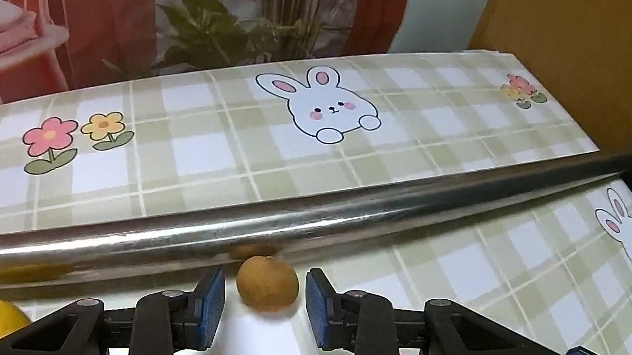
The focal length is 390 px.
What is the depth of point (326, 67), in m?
0.309
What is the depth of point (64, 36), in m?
0.399
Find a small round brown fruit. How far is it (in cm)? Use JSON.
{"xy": [266, 281], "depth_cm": 15.1}
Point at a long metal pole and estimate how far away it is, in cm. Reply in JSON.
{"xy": [137, 246], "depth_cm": 15.5}
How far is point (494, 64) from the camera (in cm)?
36.6
